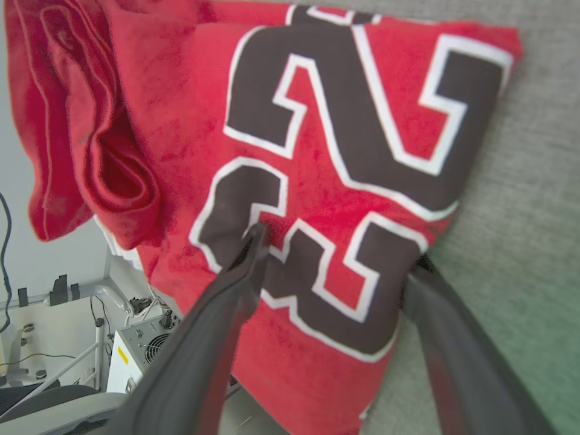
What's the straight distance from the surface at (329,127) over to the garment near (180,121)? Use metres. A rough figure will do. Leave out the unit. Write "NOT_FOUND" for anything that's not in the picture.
0.07
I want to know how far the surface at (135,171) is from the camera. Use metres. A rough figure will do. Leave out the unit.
0.14
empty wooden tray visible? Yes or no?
No.
